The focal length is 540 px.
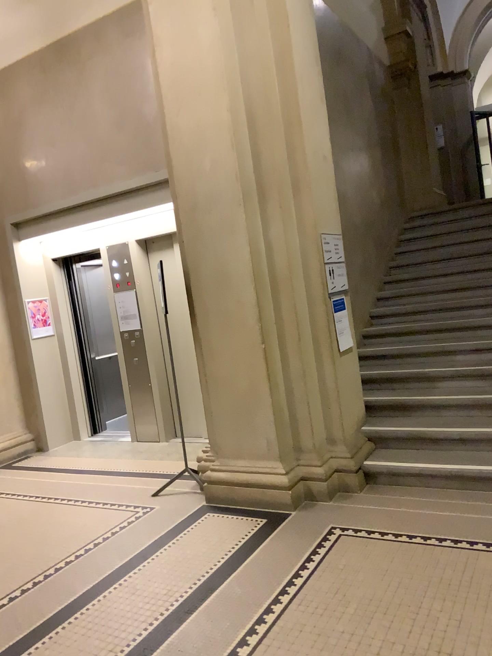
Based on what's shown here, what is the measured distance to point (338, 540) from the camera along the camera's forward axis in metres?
3.10

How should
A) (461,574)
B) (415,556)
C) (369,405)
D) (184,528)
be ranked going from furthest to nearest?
1. (369,405)
2. (184,528)
3. (415,556)
4. (461,574)

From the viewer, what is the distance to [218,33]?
3.58m

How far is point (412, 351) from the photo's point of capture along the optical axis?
4.80 m

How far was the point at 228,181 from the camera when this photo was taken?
12.1 feet

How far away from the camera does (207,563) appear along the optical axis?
3.06 m

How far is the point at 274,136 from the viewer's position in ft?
12.4

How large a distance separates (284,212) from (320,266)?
17.9 inches

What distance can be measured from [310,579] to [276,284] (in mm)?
1877

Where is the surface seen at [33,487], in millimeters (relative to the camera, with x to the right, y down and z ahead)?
(-1886, 1481, 4859)

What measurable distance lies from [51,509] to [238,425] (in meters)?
1.69

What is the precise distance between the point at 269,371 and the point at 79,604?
181 centimetres

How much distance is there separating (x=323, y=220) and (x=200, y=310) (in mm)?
1104

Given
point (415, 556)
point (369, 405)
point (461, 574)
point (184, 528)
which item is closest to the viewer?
point (461, 574)

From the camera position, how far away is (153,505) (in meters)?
4.06

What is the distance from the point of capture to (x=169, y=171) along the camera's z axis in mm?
3932

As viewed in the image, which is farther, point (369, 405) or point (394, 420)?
point (369, 405)

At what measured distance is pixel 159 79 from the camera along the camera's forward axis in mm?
3840

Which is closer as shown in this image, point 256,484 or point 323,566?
point 323,566

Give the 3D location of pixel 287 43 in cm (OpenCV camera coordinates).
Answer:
(29, -190, 374)

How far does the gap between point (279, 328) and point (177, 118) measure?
164 centimetres

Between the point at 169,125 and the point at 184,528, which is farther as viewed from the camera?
the point at 169,125

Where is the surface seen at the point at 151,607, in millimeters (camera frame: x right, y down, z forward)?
(-465, 1422, 2705)
